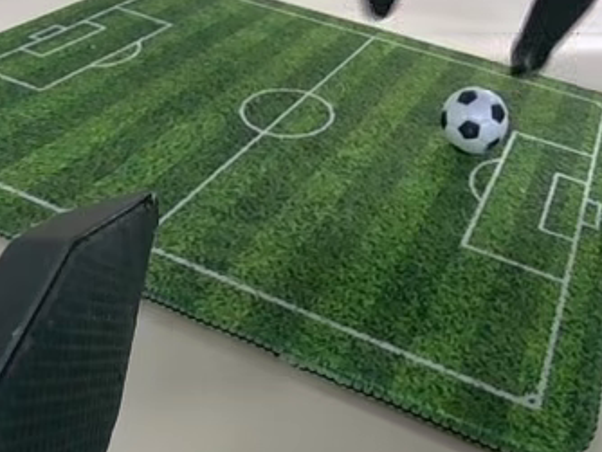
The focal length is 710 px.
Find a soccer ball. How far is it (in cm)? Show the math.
Pixel: (474, 119)
Opposite edges: (440, 120), (509, 120)
Apparent size = 509 - 440 = 69 px
Actual size ≈ 2.5 cm
Depth = focal length · actual size / apparent size = 710 · 2.5 / 69 = 25.7 cm
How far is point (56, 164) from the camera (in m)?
0.215
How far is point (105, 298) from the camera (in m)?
0.082
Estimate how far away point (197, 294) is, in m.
0.180
